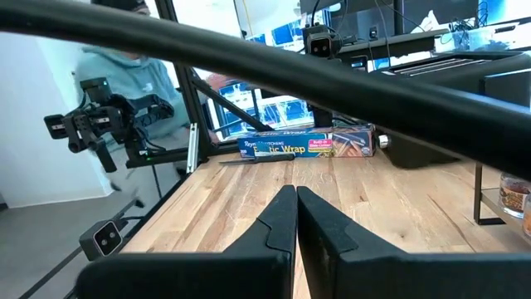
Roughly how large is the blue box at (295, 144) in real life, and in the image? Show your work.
Real size ≈ 34.2 cm
Edges: (239, 147), (373, 140)
Size in the image = √((373 - 239)² + (147 - 140)²) = 134 px
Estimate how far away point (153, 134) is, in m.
0.911
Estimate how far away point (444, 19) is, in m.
2.086
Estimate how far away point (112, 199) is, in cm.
255.7
